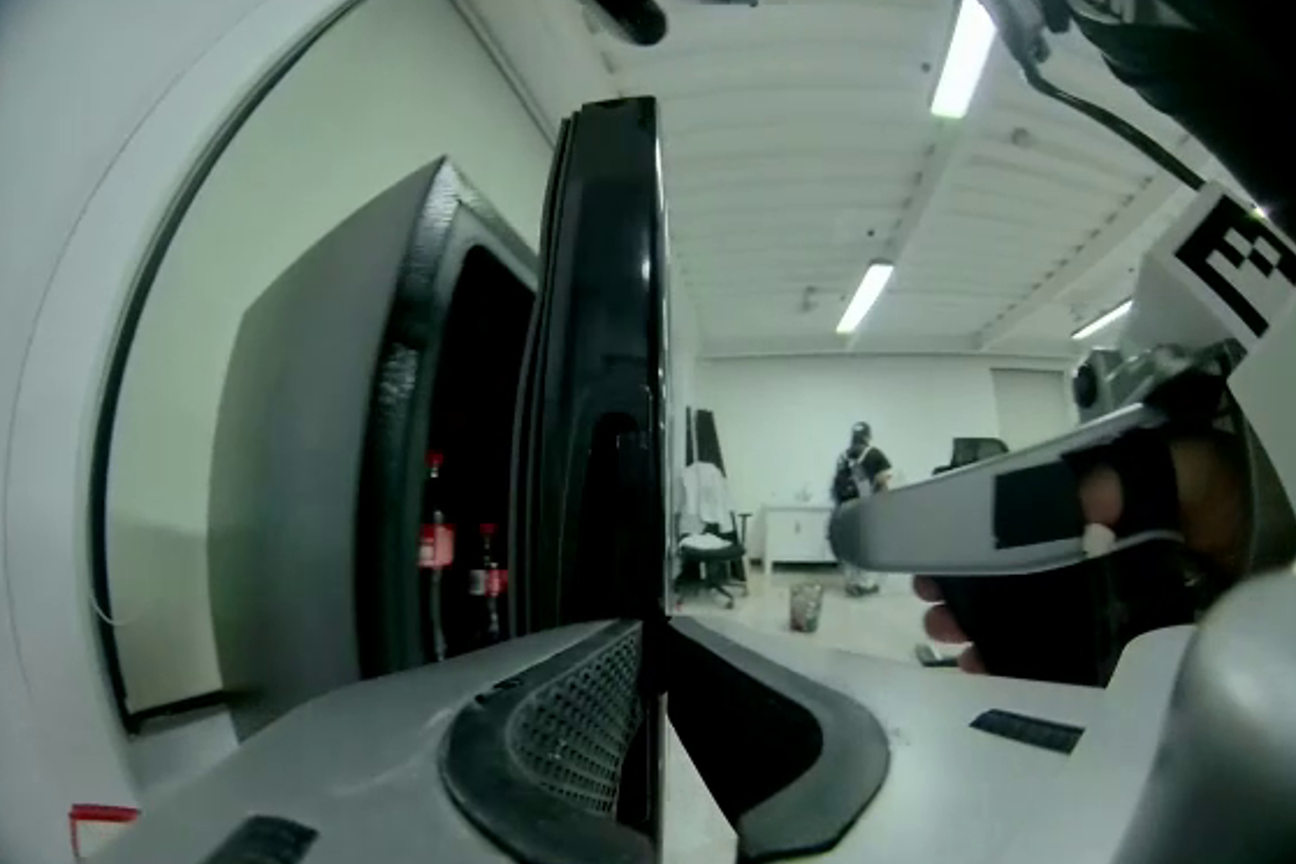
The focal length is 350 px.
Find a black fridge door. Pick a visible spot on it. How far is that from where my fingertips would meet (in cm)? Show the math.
Where the fingertips would meet: pixel (666, 607), depth ≈ 11.0 cm
Black fridge door: pixel (606, 367), depth ≈ 11.1 cm
Ahead = object depth - fingertip depth = 11.1 - 11.0 = 0.1 cm
Right of the fingertips ≈ -2.0 cm
Down from the fingertips ≈ -8.0 cm
Distance = sqrt(ahead^2 + right^2 + down^2) = sqrt(0.1^2 + (-2.0)^2 + (-8.0)^2) = 8.2 cm
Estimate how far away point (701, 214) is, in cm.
250.4
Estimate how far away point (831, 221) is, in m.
2.397
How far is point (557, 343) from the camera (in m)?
0.113
